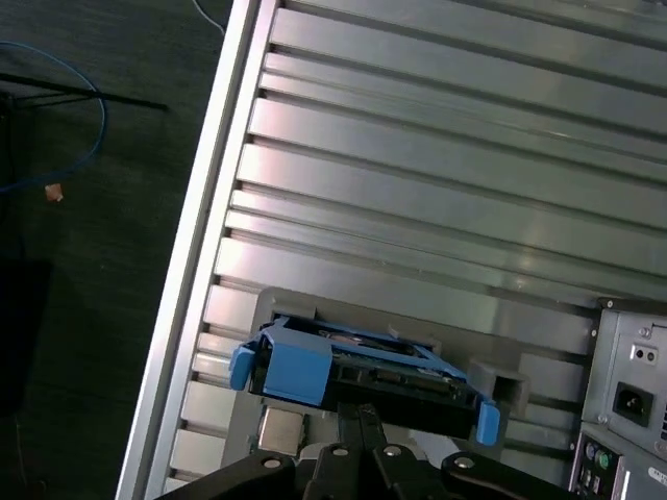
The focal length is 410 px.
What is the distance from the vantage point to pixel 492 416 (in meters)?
0.171

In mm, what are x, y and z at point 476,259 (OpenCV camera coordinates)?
(118, 4, 339)

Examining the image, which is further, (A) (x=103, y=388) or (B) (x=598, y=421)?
(A) (x=103, y=388)

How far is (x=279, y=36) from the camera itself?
342mm

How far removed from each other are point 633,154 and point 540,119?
8.5cm

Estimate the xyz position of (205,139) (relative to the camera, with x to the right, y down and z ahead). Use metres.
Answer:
(-0.105, -0.095, 0.338)

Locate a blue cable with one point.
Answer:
(103, 117)

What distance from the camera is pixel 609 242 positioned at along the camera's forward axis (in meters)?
0.342

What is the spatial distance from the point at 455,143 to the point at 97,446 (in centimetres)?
123.1

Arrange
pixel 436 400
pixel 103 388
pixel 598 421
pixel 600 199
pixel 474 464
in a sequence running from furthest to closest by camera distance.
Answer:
1. pixel 103 388
2. pixel 600 199
3. pixel 598 421
4. pixel 436 400
5. pixel 474 464

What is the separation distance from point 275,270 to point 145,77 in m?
1.093

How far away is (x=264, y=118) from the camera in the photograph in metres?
0.340

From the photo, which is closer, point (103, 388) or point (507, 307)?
point (507, 307)

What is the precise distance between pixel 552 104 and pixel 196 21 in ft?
3.769

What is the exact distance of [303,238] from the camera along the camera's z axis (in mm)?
337

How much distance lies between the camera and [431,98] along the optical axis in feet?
1.124

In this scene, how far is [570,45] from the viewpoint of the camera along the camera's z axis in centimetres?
34.5

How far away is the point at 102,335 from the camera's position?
112.0 cm

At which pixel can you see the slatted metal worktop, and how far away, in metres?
(438, 157), 0.341 metres
